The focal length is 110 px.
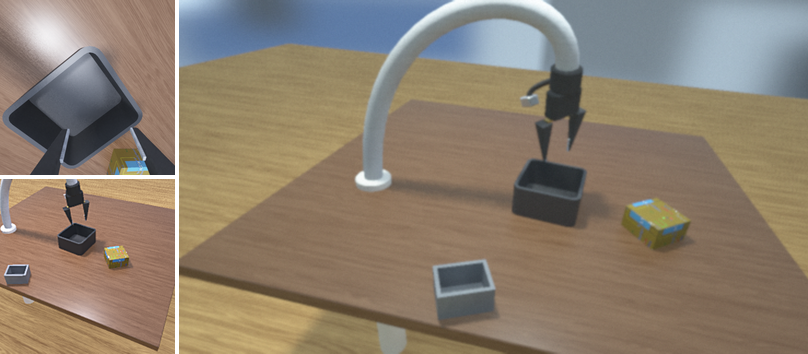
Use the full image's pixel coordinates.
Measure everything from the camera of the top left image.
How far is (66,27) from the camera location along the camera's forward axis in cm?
20.2

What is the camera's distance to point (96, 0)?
0.194 metres

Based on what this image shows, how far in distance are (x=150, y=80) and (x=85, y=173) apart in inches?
12.42

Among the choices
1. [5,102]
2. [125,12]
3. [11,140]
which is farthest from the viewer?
[11,140]

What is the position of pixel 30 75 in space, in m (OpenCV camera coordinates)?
(-0.110, -0.022, 0.221)

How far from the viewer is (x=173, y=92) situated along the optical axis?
0.897 feet

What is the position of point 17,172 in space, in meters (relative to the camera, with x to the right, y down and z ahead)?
(-0.176, 0.215, 0.292)

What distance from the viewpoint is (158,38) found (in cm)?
22.6

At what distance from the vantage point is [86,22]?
20.3 cm

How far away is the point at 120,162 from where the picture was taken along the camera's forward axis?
0.268 meters

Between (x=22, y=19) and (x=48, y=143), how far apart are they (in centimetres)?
21.5

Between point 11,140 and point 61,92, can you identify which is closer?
point 61,92

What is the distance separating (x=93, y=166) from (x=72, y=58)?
319 millimetres

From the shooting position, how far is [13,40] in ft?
0.656

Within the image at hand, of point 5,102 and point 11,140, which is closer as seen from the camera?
point 5,102

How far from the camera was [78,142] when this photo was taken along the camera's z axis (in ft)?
0.818

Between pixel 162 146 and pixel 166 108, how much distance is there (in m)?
0.133
